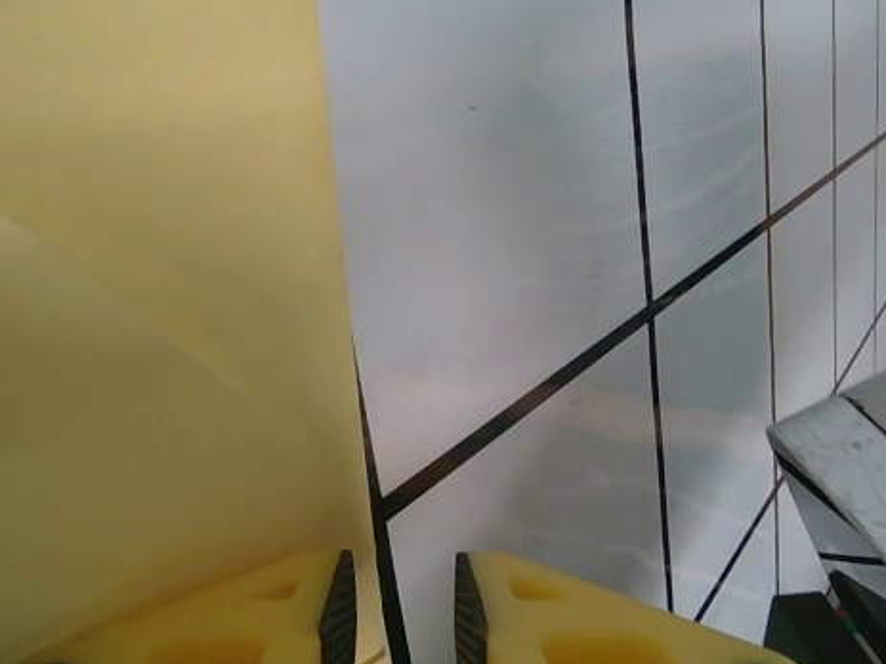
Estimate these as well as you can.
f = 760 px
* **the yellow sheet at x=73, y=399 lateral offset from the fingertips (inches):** 1.2 to the left
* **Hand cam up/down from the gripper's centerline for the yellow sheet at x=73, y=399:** up
